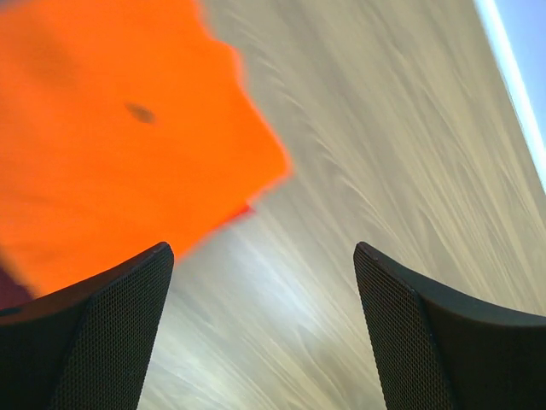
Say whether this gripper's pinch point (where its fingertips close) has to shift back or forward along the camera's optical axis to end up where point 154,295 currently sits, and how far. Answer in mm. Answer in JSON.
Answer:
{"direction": "back", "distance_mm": 20}

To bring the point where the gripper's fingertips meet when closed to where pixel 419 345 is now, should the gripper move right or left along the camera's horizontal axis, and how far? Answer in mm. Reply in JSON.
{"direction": "right", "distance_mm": 43}

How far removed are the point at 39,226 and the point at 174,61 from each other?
0.170 meters

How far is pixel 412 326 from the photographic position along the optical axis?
0.087 m

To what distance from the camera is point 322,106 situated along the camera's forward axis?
374 mm

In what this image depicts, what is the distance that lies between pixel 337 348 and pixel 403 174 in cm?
23.5

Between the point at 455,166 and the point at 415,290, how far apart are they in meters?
0.438

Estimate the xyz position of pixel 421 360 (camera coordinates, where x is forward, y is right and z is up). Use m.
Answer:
(0.082, 0.036, -0.038)

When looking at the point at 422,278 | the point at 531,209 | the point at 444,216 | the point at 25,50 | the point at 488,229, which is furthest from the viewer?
the point at 531,209

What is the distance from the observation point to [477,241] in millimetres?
499

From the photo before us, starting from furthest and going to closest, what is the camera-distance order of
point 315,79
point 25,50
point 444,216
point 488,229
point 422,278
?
point 488,229 → point 444,216 → point 315,79 → point 25,50 → point 422,278

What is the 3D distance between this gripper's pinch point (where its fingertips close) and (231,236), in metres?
0.202

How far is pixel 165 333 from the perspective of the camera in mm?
330

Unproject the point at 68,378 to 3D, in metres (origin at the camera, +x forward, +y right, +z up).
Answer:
(0.076, -0.048, -0.039)

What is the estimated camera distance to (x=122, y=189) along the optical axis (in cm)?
26.9

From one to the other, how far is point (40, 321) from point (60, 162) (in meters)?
0.224

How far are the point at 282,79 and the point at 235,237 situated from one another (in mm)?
174

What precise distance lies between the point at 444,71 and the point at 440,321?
46.0 cm

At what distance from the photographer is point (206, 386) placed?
353 mm

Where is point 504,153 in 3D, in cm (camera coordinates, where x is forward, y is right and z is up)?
(50.2, 34.9, 8.5)

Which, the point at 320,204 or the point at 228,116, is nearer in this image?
the point at 228,116

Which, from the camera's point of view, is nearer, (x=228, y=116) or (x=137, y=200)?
(x=137, y=200)

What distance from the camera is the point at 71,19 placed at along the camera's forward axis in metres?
0.249

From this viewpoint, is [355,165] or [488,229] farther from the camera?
[488,229]

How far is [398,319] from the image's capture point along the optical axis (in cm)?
9.7

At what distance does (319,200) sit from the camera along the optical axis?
0.384 meters

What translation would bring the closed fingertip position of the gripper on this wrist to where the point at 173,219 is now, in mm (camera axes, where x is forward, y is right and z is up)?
(138, -81, 10)
